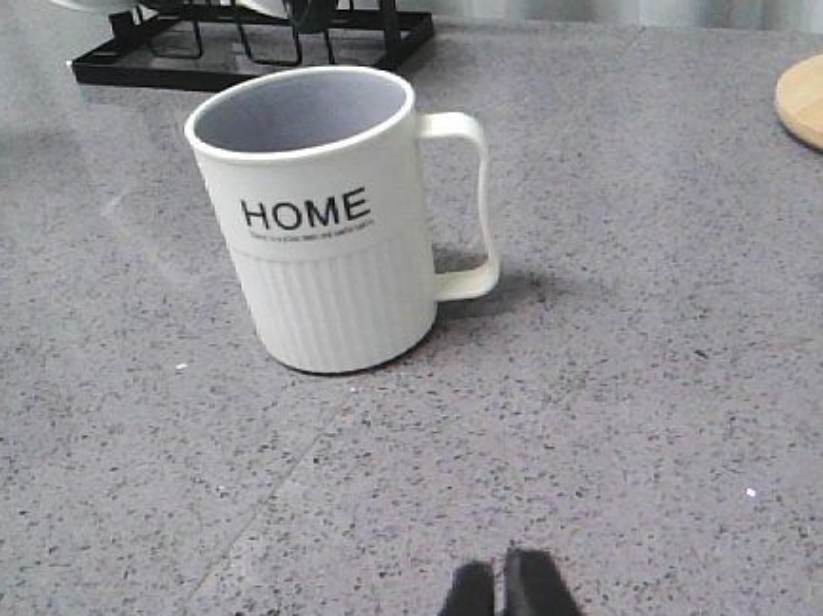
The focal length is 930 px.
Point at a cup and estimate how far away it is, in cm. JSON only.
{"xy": [306, 154], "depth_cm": 29.3}
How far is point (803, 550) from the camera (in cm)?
27.5
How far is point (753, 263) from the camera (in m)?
0.399
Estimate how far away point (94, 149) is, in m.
0.574
